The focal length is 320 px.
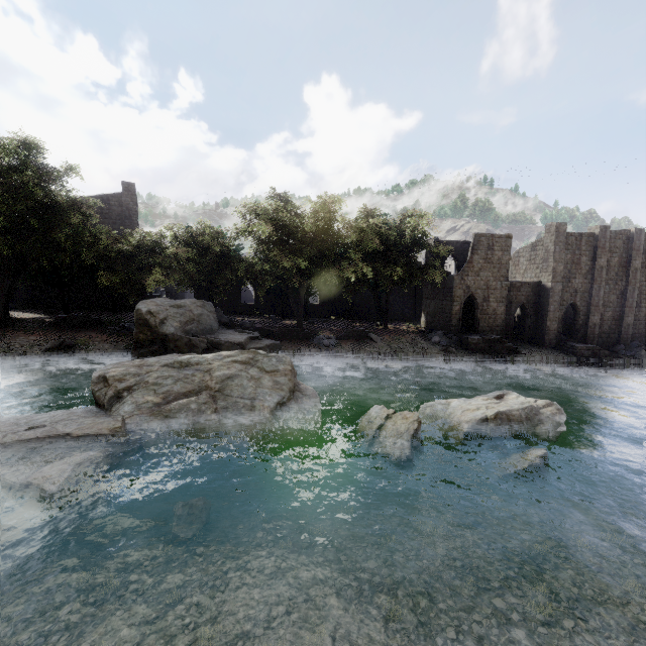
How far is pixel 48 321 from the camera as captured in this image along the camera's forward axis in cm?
2331

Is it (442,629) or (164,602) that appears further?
(164,602)

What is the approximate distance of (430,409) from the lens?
49.1 ft

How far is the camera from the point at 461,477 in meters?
11.3

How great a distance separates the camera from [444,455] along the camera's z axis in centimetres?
1286

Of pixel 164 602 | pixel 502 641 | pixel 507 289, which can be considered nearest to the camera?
pixel 502 641

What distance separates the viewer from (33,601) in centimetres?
614

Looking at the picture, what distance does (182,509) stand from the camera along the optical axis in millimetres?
8484

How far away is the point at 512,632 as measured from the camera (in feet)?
19.0

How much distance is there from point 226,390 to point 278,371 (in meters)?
2.38

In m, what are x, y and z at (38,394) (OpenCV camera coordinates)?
(-12.84, 3.22, 14.59)

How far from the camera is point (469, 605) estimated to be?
6.32 metres

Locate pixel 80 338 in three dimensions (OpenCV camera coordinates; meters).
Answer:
(-15.36, 0.99, 20.44)

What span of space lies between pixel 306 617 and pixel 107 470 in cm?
690

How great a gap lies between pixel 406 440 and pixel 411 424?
79 centimetres

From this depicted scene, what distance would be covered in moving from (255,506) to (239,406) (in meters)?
3.96

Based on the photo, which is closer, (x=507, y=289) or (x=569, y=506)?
(x=569, y=506)

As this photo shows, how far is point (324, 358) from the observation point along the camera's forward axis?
24234 millimetres

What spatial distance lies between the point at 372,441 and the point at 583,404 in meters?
16.6

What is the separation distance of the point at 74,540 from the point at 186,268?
777 inches

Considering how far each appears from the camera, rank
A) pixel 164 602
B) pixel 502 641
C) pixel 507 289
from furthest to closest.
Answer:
pixel 507 289
pixel 164 602
pixel 502 641

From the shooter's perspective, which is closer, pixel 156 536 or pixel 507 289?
pixel 156 536

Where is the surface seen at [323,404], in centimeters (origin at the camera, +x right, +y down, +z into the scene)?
(3, 451, 1792)
